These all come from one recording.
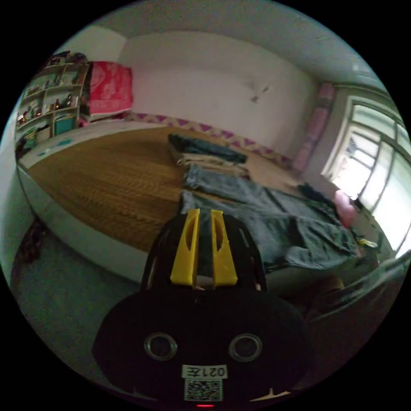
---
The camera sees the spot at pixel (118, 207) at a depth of 0.200 metres.
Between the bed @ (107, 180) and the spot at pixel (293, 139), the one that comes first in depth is the bed @ (107, 180).
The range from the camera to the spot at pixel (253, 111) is 1.425 metres.
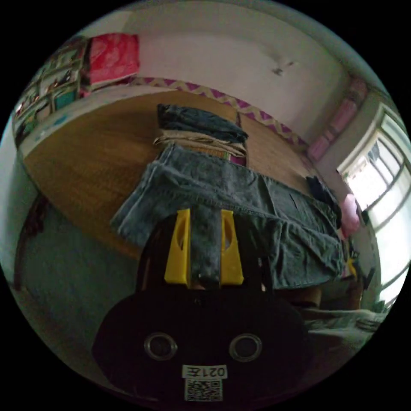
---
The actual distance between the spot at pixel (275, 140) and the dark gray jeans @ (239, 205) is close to 1.214 metres.
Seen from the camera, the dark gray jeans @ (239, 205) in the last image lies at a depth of 0.326 metres.
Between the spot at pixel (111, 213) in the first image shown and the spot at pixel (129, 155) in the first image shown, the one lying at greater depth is the spot at pixel (129, 155) in the first image shown.
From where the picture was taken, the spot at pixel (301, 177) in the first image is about 1.601 metres away.
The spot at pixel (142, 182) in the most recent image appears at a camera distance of 0.245 metres.
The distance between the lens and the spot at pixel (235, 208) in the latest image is 0.314 metres.
